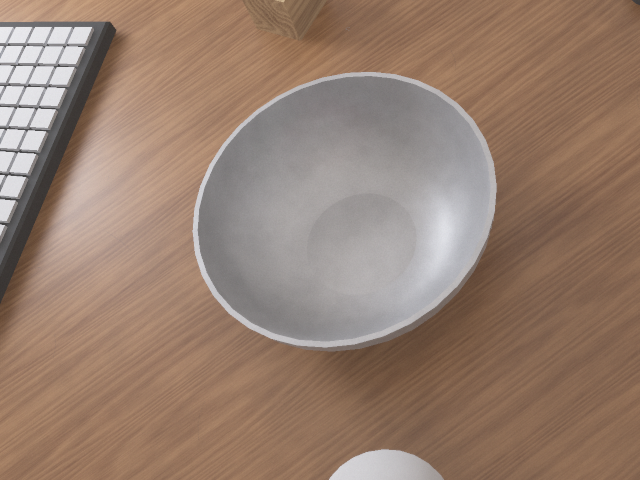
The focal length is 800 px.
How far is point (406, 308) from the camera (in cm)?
43.8
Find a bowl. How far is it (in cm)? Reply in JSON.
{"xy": [345, 211], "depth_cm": 48.7}
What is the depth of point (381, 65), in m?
0.535
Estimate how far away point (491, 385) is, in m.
0.419
